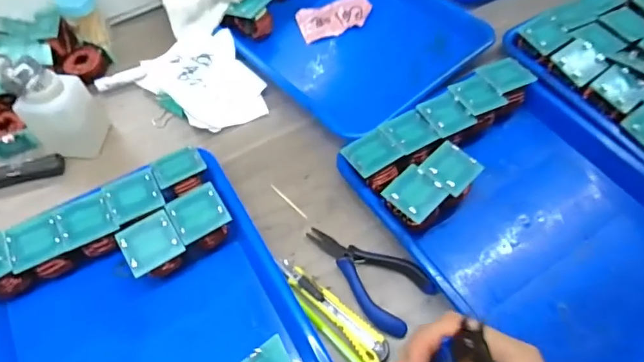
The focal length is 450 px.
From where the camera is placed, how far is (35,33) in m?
0.55

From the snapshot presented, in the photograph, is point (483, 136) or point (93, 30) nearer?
point (483, 136)

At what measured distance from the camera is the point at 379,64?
0.56m

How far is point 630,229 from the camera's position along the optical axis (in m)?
0.44

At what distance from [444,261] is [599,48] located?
31.7 cm

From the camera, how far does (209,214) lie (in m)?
0.41

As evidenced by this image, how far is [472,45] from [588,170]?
0.637 ft

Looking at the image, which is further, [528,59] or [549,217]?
[528,59]

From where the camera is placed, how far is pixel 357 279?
1.346ft

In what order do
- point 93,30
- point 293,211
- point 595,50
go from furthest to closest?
1. point 93,30
2. point 595,50
3. point 293,211

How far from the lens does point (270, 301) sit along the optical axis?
1.330ft

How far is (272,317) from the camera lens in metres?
0.40

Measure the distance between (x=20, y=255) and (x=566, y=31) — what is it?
62.1 centimetres

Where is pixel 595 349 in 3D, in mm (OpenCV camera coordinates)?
(237, 146, 388)

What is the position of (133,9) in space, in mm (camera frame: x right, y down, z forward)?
(-264, -239, 627)

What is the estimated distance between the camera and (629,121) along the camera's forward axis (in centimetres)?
46.2

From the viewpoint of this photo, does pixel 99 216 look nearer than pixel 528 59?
Yes

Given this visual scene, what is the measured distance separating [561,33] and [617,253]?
0.873 feet

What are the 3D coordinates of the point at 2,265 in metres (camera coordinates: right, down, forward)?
(-0.278, 0.073, 0.388)

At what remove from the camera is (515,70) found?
1.620 feet

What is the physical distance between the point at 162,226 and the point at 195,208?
32 mm

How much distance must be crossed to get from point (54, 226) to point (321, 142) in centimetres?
27.7

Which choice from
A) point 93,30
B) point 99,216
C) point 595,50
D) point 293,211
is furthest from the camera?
point 93,30
